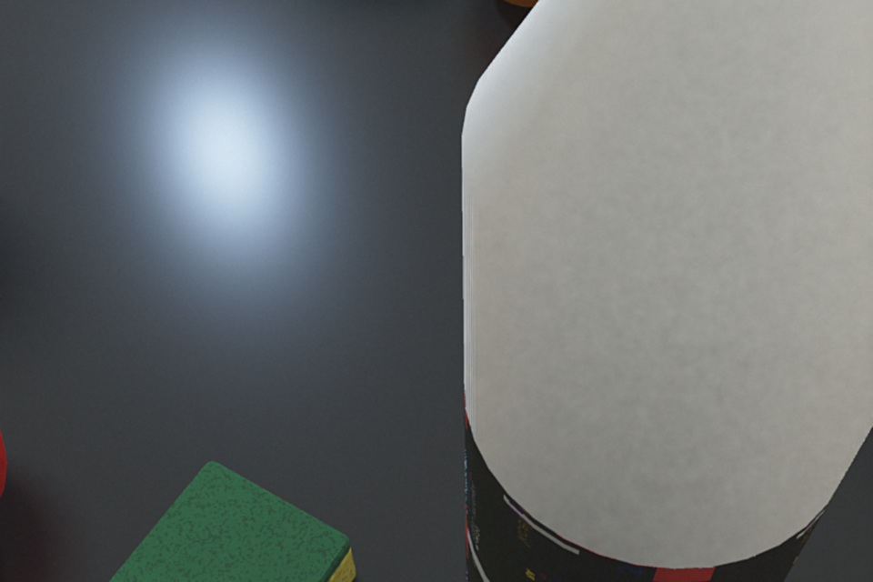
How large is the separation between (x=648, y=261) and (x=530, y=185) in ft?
0.073

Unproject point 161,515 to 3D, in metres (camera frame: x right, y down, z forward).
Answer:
(-0.104, 0.084, 0.395)

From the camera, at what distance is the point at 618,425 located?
6.99 inches

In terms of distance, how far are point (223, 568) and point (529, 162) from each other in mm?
236

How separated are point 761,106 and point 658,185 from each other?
0.017m

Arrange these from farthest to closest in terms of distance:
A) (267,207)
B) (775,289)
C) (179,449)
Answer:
(267,207)
(179,449)
(775,289)

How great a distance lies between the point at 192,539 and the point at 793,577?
0.694 ft

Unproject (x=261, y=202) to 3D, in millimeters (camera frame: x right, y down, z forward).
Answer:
(-83, -42, 495)

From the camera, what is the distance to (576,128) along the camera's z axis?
15.4cm

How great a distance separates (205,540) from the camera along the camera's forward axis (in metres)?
0.357

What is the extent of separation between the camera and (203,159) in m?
0.514

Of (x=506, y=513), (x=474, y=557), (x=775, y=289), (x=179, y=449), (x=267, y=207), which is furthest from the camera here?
(x=267, y=207)

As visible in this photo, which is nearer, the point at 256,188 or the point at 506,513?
the point at 506,513

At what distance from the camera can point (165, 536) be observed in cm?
35.8

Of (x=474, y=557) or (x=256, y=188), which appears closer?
(x=474, y=557)

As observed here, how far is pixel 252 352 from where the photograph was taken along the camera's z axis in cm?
44.1

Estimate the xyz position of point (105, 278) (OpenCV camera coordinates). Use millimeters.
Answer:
(-148, -5, 468)

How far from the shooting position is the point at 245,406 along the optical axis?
16.69 inches

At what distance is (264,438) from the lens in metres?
0.414

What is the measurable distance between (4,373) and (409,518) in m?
0.184

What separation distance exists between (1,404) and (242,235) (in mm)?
126

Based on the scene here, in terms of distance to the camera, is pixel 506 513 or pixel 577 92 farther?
pixel 506 513

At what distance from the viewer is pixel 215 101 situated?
21.27 inches
